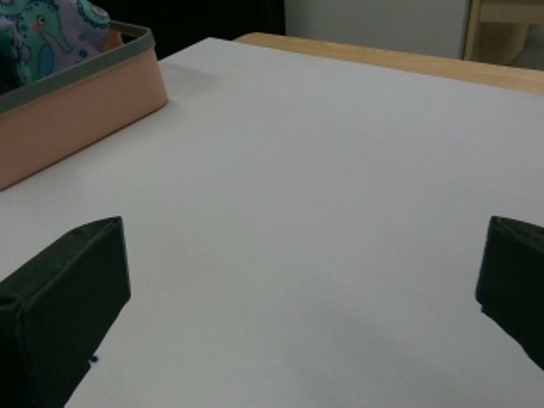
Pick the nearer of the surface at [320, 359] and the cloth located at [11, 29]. The surface at [320, 359]
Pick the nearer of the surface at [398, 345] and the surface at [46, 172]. The surface at [398, 345]
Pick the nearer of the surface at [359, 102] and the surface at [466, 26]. The surface at [359, 102]
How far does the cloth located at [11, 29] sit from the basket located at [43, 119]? 9.1 centimetres
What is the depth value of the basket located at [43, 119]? 38.3 centimetres
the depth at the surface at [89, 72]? 39.2 centimetres
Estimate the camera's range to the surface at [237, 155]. 35.6 centimetres
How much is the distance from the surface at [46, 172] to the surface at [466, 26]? 142.9 centimetres
